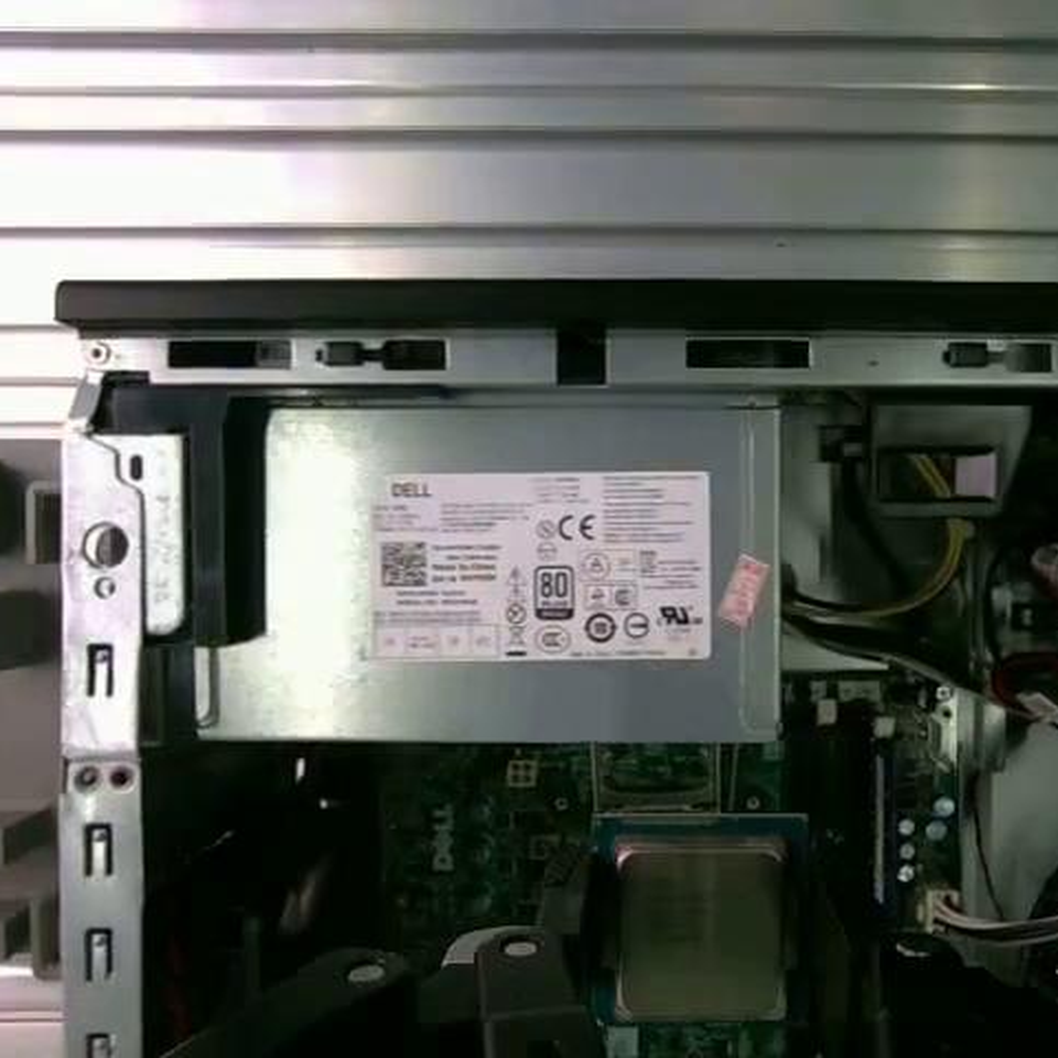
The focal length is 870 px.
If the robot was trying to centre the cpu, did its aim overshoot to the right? No.
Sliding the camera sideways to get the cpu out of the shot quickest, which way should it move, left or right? Left.
